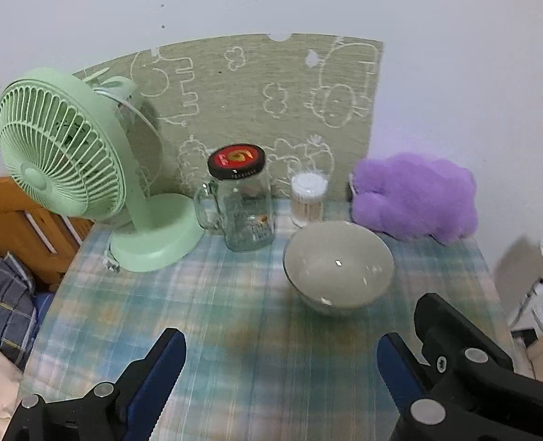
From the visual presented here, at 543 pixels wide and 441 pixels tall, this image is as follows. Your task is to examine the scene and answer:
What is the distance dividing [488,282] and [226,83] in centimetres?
50.3

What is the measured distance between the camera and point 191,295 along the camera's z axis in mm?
363

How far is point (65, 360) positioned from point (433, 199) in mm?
579

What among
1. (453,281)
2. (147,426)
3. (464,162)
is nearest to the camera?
(147,426)

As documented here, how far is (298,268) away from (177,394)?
0.20 meters

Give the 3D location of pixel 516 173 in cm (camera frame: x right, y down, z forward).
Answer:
(47.8, -11.2, 40.0)

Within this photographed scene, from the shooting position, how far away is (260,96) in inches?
15.60

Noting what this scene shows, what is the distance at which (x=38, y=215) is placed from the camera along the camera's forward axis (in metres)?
0.56

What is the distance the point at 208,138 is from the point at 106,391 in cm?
42.8

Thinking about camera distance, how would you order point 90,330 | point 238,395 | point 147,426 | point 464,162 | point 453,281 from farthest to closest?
point 464,162
point 453,281
point 90,330
point 238,395
point 147,426

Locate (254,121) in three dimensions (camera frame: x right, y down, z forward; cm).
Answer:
(-2.7, -15.4, 42.4)

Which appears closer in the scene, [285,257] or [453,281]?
[285,257]

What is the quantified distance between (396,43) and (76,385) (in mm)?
626

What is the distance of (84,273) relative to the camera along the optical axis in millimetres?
397

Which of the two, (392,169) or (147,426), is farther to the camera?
(392,169)

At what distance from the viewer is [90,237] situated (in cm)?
46.1

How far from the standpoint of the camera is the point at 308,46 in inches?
13.28

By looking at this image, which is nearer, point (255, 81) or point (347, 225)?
point (347, 225)

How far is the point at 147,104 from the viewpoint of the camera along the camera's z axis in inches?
16.07

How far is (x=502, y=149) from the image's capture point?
37.7cm

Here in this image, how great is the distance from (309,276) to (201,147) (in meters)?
0.28

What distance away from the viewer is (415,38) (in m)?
0.30

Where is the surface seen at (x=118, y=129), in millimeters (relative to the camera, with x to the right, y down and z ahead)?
(-145, -90, 234)
